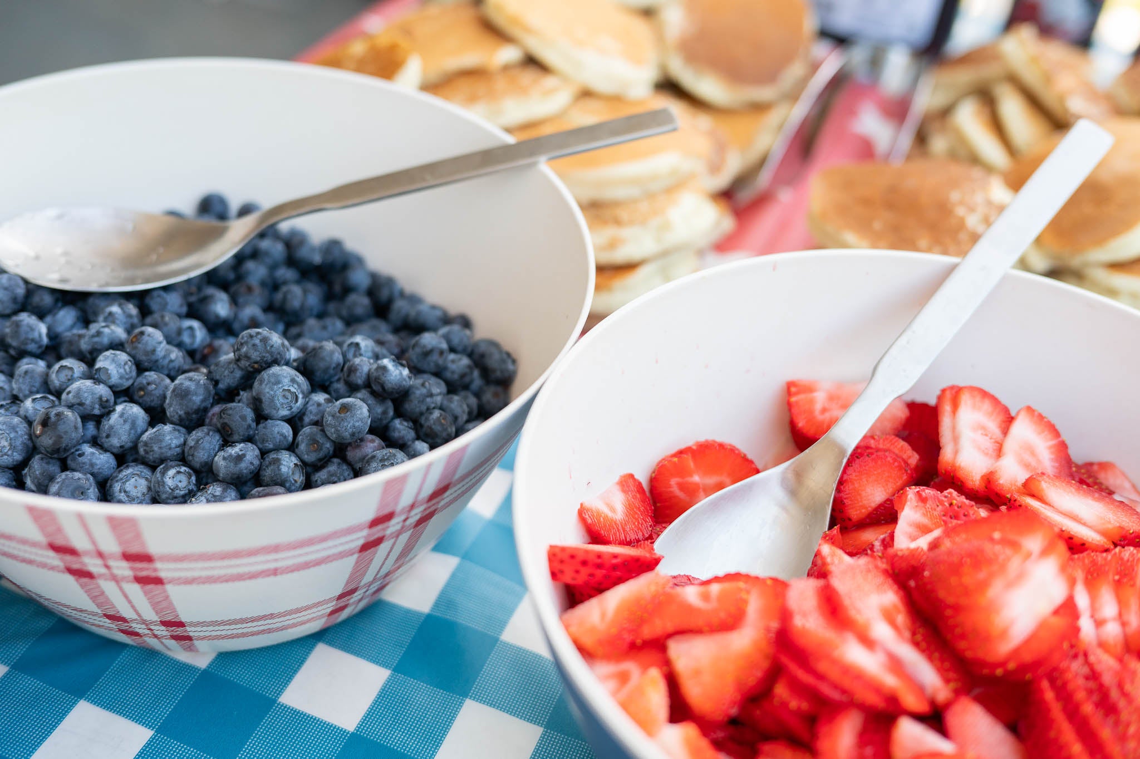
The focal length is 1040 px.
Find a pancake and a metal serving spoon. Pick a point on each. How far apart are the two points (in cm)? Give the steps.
Pancake: at (904, 204), depth: about 45.1 cm
Metal serving spoon: at (809, 479), depth: about 28.0 cm
Gap in the image plane: about 13.1 cm
Depth gap = 45.1 - 28.0 = 17.1 cm
Total distance = sqrt(gap in the image plane^2 + depth gap^2) = sqrt(13.1^2 + 17.1^2) = 21.5 cm
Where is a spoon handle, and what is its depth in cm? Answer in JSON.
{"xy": [477, 163], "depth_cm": 33.0}
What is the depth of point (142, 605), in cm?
24.3
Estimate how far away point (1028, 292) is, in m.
0.29
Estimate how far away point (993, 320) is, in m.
0.30
